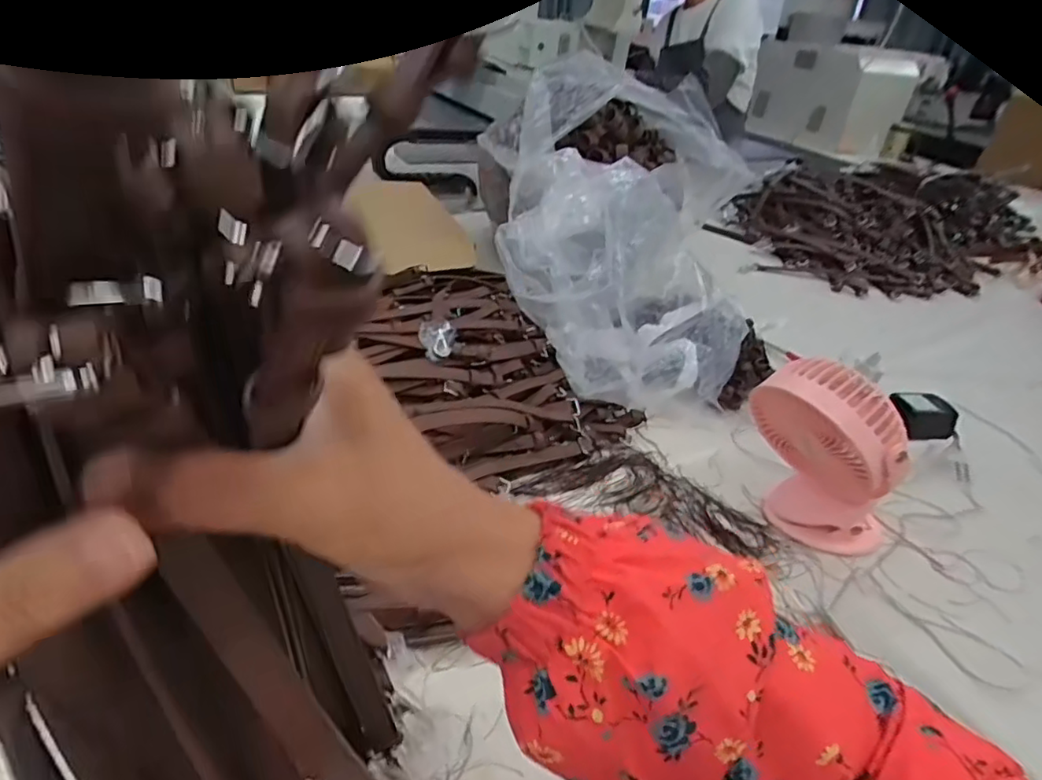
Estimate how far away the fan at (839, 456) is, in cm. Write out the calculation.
Endpoints: (828, 359), (829, 553)
True size: about 18.9 cm
Apparent size = sqrt((829 - 828)^2 + (553 - 359)^2) = 194 px
Focal length: about 620 px
Depth = focal length * true size / apparent size = 620 * 18.9 / 194 = 60.4 cm
